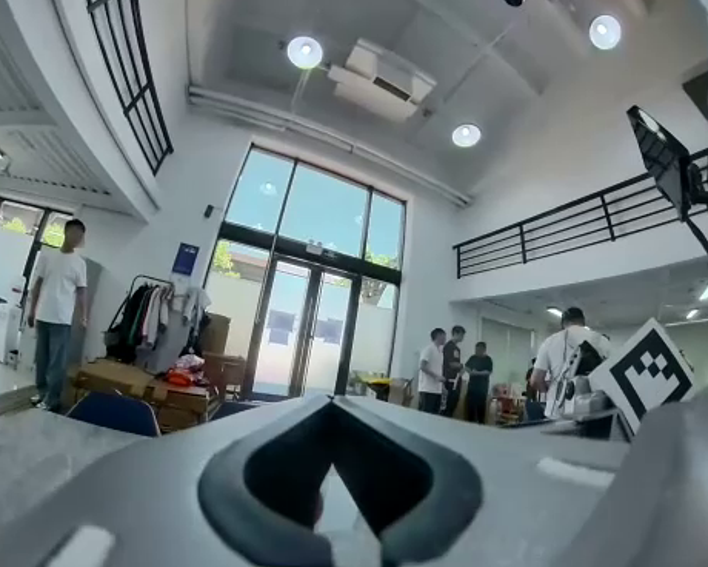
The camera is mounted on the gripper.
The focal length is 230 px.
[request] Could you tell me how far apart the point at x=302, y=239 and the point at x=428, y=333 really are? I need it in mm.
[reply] 2899mm
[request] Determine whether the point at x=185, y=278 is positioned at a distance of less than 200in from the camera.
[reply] Yes
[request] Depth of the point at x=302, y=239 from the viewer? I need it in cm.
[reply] 379.6cm
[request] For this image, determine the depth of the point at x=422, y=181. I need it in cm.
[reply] 452.2cm
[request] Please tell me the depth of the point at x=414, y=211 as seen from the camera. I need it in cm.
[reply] 468.4cm
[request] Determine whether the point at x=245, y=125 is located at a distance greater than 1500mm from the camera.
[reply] Yes
